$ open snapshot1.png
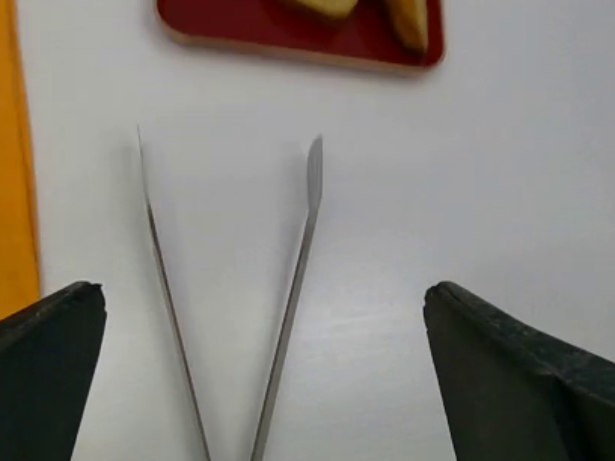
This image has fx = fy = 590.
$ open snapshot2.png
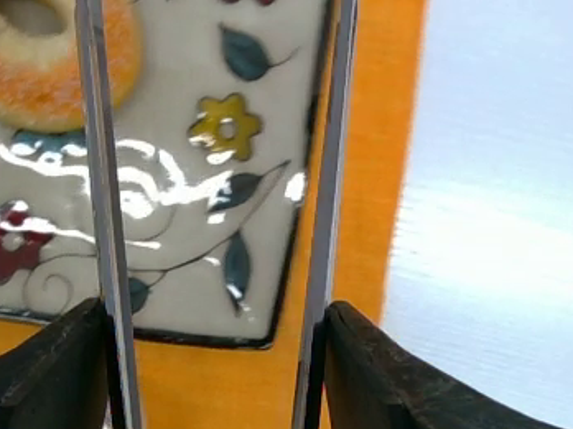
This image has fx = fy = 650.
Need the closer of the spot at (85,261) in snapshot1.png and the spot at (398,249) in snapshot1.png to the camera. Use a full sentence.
Between the spot at (85,261) in snapshot1.png and the spot at (398,249) in snapshot1.png, the lens is nearest to the spot at (85,261) in snapshot1.png.
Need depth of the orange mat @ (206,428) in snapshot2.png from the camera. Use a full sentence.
The estimated depth of the orange mat @ (206,428) in snapshot2.png from the camera is 308 millimeters.
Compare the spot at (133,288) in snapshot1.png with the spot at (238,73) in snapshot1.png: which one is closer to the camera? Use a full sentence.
Between the spot at (133,288) in snapshot1.png and the spot at (238,73) in snapshot1.png, the one closer to the camera is the spot at (133,288) in snapshot1.png.
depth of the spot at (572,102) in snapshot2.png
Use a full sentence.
The depth of the spot at (572,102) in snapshot2.png is 342 millimeters.
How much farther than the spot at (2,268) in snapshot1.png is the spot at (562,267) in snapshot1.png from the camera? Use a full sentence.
Relative to the spot at (2,268) in snapshot1.png, the spot at (562,267) in snapshot1.png is further back by 120 millimeters.
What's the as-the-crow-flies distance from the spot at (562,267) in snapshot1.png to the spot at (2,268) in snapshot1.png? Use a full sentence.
The distance from the spot at (562,267) in snapshot1.png to the spot at (2,268) in snapshot1.png is 420 millimeters.
